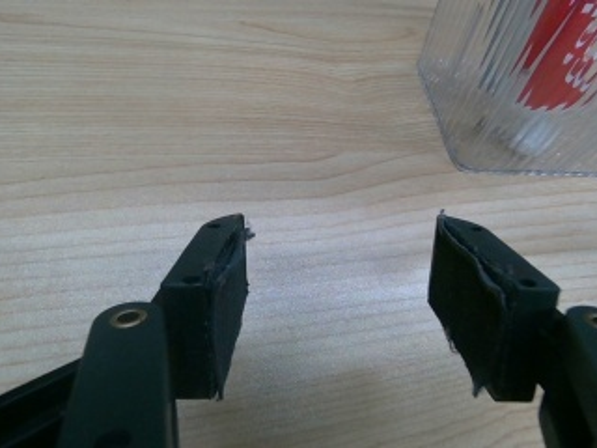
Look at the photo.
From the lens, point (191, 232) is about 14.3 cm away.
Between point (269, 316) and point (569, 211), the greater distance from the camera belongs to point (569, 211).
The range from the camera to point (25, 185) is 14.4 cm.
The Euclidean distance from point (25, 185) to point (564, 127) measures 20.4 cm.
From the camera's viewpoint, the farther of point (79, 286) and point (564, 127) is point (564, 127).
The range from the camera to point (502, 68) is 14.1 cm.
